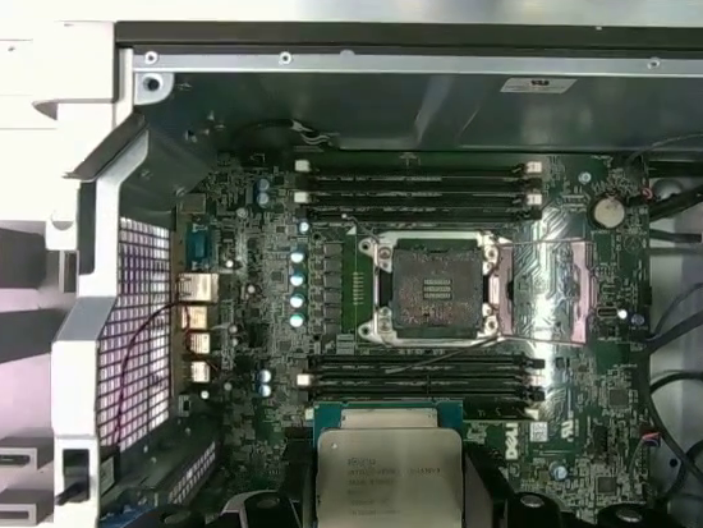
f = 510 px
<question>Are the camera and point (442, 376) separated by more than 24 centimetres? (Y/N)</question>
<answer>Y</answer>
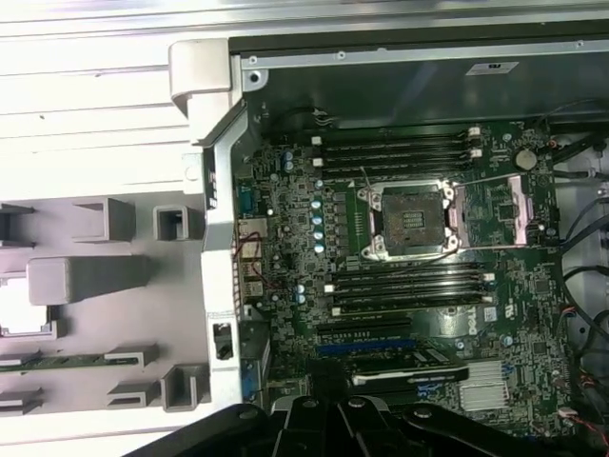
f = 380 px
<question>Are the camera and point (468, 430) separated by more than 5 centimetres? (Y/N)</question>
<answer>Y</answer>
